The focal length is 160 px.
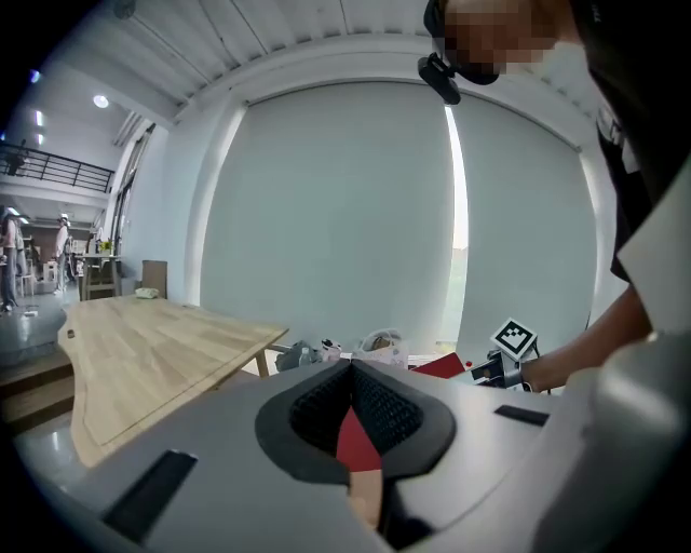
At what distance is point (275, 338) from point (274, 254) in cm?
59.5

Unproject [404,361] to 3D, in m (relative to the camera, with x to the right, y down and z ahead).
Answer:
(0.325, 0.481, 0.852)

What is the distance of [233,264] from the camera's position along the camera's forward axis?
1.054 metres

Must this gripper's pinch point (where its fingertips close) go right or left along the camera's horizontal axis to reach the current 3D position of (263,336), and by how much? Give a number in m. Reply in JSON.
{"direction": "left", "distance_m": 0.342}

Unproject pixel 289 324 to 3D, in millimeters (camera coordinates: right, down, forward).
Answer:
(-379, 308, 1017)

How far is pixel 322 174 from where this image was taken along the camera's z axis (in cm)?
92.4

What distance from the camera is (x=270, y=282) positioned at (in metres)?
1.019

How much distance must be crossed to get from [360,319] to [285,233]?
0.706 metres

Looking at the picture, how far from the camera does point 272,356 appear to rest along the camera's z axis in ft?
3.130

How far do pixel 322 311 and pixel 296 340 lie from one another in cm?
27.9

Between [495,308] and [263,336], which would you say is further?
[495,308]

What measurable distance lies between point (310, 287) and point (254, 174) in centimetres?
95.3

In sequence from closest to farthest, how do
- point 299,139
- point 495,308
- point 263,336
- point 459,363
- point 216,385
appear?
point 459,363, point 216,385, point 263,336, point 495,308, point 299,139

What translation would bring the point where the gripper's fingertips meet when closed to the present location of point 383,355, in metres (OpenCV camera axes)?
(0.183, 0.362, 0.699)

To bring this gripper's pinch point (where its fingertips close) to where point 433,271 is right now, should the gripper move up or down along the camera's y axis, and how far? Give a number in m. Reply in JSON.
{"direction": "up", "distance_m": 0.088}

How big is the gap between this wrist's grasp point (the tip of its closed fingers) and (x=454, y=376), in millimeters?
260

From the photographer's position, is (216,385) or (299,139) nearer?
(216,385)

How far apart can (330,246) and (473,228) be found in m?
0.847

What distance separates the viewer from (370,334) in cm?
94.3

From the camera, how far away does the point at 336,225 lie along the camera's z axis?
0.934 meters

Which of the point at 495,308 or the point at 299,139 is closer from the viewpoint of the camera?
the point at 495,308

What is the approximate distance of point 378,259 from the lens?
3.000ft

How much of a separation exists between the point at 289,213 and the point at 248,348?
2.675 ft

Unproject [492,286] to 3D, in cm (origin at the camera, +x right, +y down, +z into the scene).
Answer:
(86.9, 5.4, 79.0)

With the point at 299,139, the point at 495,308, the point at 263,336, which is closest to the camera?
the point at 263,336

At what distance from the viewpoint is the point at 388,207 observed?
2.898 ft

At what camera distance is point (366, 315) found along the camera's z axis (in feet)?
3.109
